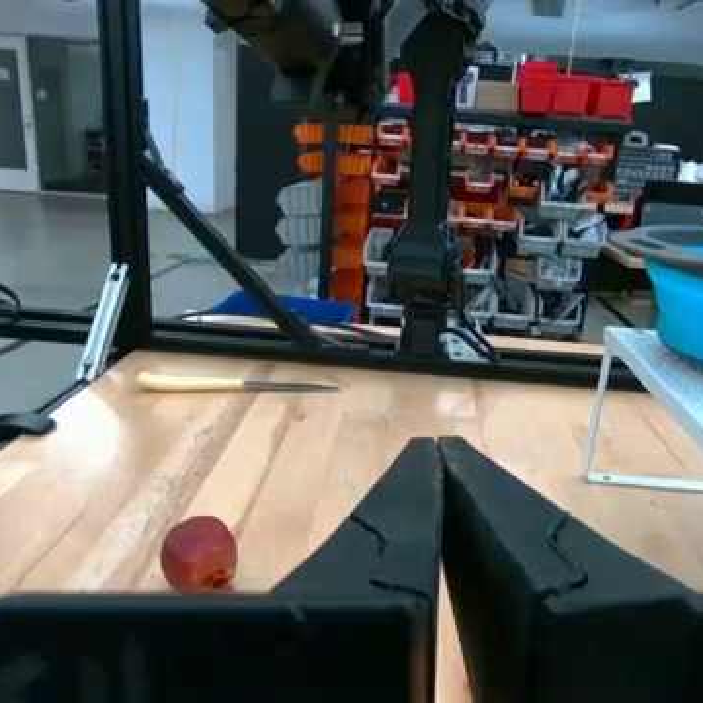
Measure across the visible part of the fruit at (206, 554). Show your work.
Actual size ≈ 4.4 cm
Endpoints: (161, 554), (237, 554)
Size in pixels = 237 - 161 = 76 px
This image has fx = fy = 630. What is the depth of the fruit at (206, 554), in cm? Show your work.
Distance = focal length × actual size / size in pixels = 630 × 4.4 / 76 = 36.5 cm
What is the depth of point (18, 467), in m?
0.501
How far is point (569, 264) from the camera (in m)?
2.264
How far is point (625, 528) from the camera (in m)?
0.476
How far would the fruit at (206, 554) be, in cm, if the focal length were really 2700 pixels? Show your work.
Distance = focal length × actual size / size in pixels = 2700 × 4.4 / 76 = 156.3 cm
